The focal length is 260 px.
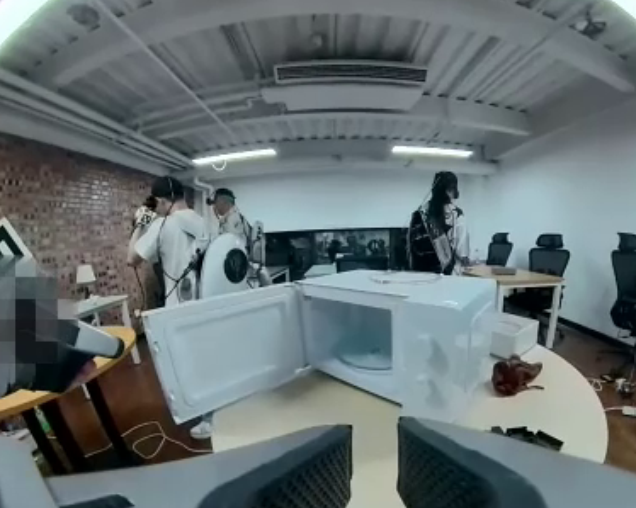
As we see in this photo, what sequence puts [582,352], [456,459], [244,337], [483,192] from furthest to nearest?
[483,192] → [582,352] → [244,337] → [456,459]

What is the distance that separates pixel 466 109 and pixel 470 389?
3.609m

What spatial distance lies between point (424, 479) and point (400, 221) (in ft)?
15.214

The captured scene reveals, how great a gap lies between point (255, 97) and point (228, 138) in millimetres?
1656

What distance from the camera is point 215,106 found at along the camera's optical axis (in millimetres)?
2810

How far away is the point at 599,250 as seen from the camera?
1729 mm

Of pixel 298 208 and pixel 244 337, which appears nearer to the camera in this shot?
pixel 244 337

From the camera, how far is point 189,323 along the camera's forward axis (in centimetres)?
50.8

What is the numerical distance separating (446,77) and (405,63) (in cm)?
72.7

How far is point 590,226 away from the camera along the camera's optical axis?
184.8 cm

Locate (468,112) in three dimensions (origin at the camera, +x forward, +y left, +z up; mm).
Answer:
(2824, -1829, 1916)

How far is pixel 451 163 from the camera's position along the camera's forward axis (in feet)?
13.005

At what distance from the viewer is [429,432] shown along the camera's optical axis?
7.9 cm

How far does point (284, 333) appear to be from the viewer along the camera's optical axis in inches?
25.67

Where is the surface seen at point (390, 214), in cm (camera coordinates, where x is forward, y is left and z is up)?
(445.0, -125.3, 71.7)

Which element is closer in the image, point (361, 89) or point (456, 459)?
point (456, 459)

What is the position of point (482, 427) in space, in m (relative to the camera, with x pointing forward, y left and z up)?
(0.346, -0.297, -0.323)

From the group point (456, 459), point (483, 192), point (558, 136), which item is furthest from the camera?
point (483, 192)

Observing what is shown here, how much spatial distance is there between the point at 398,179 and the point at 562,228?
2.738 meters

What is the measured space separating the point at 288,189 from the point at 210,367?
171.06 inches

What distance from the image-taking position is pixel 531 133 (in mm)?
2680

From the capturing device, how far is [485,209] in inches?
156.85

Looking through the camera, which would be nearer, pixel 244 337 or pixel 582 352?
pixel 244 337
